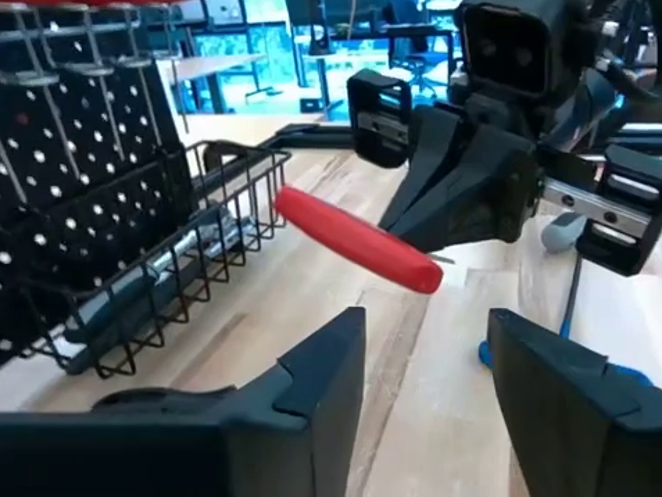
**Sighting down the gripper, is the red handle at pixel column 358, row 239 within 5 centimeters of that line?**
Yes

